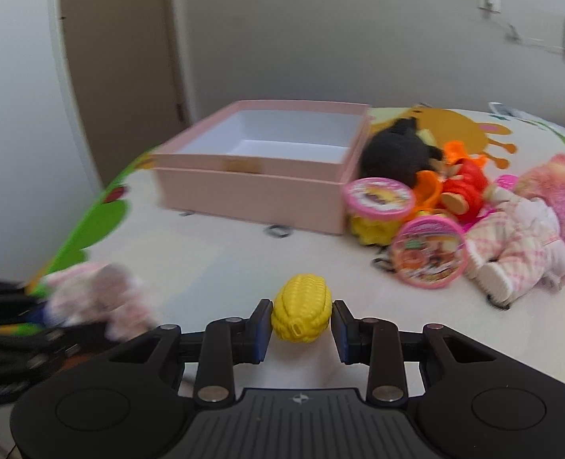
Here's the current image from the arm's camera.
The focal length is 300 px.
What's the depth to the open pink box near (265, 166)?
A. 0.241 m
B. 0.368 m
A. 0.241 m

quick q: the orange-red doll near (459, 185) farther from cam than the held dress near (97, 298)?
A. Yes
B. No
A. Yes

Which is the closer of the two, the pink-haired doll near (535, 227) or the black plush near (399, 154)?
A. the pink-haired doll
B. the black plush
A. the pink-haired doll

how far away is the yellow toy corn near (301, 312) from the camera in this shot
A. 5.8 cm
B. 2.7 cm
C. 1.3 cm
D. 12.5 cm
D. 12.5 cm

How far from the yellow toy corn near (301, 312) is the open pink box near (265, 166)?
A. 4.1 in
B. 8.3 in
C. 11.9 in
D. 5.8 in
D. 5.8 in

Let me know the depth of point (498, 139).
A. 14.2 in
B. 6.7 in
A. 14.2 in

